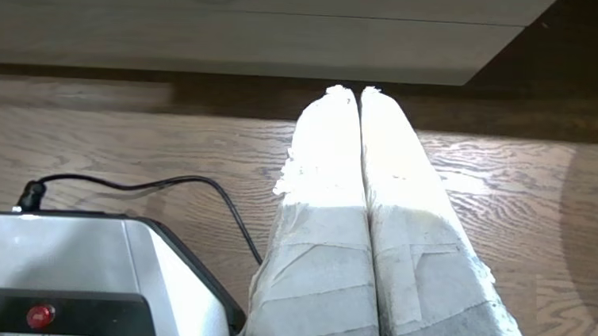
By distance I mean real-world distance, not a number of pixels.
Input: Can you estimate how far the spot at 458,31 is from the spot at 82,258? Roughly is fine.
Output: Roughly 21in.
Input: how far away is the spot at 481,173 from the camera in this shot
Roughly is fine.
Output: Roughly 35in.
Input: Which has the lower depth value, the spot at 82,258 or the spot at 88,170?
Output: The spot at 82,258.
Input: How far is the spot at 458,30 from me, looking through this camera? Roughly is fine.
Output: Roughly 24in.
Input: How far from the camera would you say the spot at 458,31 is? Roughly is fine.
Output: Roughly 24in.
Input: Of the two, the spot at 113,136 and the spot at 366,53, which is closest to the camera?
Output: The spot at 366,53.
